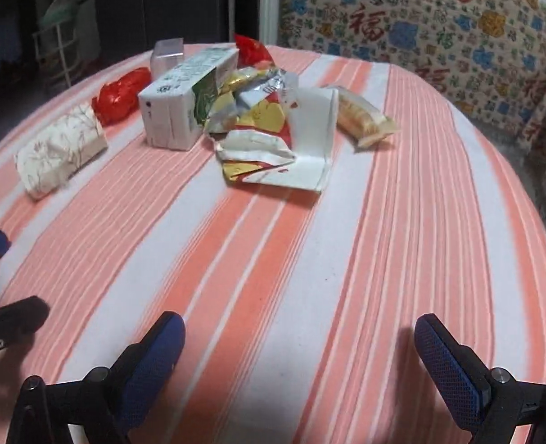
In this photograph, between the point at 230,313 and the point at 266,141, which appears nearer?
the point at 230,313

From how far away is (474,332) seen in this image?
101 millimetres

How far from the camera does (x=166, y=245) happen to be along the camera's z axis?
0.462 ft

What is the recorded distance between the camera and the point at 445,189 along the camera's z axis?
0.555ft

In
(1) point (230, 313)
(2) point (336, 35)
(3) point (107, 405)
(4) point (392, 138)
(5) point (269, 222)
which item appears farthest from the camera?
(2) point (336, 35)

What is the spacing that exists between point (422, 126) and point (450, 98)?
27.07 inches

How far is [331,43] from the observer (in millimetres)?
745

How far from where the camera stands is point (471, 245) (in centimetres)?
13.6

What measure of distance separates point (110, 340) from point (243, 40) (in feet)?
1.11

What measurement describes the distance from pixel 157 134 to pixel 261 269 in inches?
5.22

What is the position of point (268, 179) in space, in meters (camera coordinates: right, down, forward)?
(-0.003, -0.025, 0.164)

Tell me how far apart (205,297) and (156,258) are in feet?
0.12

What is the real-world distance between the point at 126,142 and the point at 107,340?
0.17m

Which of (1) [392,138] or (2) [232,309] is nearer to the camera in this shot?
(2) [232,309]

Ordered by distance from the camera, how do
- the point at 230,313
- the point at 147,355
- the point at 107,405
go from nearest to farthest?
the point at 107,405, the point at 147,355, the point at 230,313

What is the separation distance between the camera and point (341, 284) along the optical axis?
4.94 inches

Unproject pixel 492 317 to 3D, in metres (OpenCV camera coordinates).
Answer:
(0.112, 0.048, 0.103)

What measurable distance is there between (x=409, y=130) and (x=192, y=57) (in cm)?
20.7

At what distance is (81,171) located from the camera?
18.6 centimetres

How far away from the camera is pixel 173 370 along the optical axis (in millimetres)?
98

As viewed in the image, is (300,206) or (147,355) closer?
(147,355)

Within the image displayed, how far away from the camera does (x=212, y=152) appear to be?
0.19 meters

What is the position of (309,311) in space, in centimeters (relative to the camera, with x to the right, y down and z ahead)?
(1.6, 3.9, 11.7)
